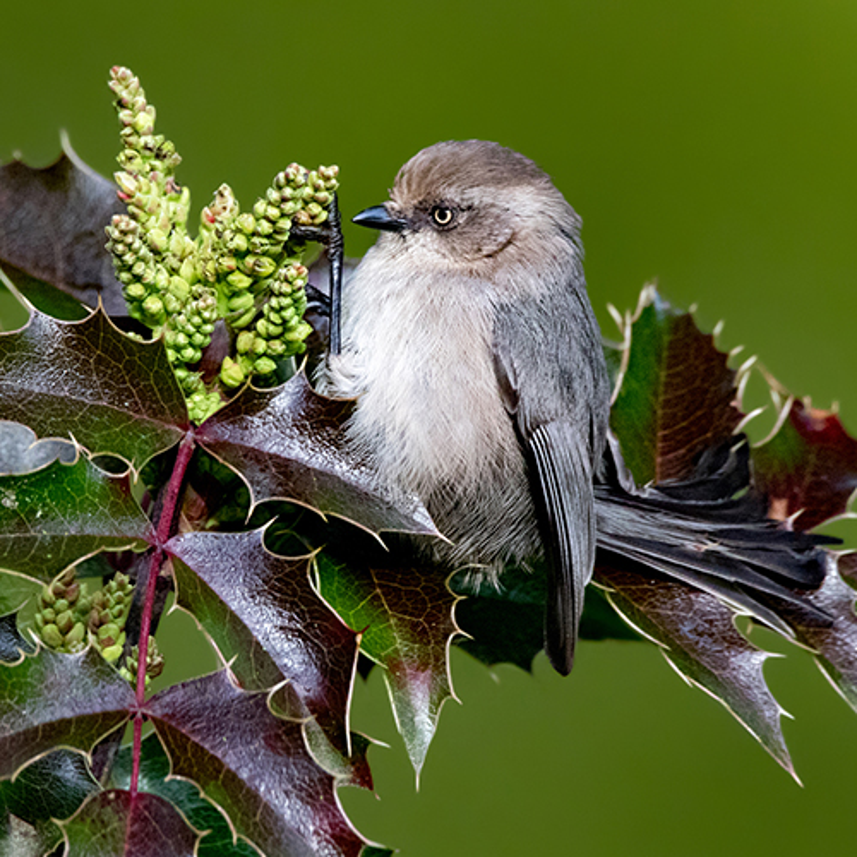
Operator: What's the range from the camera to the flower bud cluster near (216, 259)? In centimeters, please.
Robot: 19.1
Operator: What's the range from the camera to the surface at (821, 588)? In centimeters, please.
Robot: 23.1
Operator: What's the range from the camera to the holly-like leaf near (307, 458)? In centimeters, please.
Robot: 18.8
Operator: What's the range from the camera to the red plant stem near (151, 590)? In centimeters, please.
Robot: 18.1
